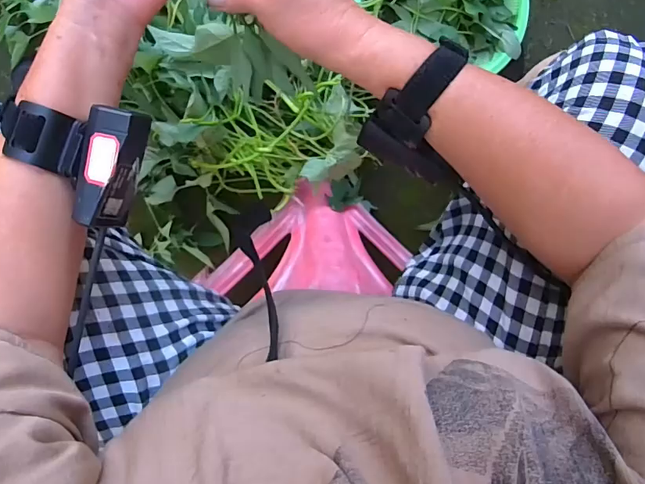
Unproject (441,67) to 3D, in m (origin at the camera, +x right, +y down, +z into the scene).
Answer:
(0.076, -0.102, 0.274)

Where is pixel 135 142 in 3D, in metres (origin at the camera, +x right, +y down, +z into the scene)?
(-0.100, -0.053, 0.243)

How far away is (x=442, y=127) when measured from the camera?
0.285m

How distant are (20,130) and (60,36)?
63 millimetres

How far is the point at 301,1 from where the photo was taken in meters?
0.268

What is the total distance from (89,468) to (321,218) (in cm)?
46.4

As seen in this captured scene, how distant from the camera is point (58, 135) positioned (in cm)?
24.2

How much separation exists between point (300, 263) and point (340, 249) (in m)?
0.050

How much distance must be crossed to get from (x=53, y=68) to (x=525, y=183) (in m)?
0.289

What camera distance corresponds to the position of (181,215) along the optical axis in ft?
2.546

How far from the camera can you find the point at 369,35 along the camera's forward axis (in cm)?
27.3

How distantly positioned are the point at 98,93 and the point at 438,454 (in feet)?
0.879

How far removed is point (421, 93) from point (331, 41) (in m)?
0.064

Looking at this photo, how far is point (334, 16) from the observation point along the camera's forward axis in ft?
0.897

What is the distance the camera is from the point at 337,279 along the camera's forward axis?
0.522m

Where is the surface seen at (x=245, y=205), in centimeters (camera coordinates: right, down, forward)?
(-12.8, -6.1, 79.7)

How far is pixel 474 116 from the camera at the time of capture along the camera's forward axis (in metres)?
0.270

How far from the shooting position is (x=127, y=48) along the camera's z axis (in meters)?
0.264
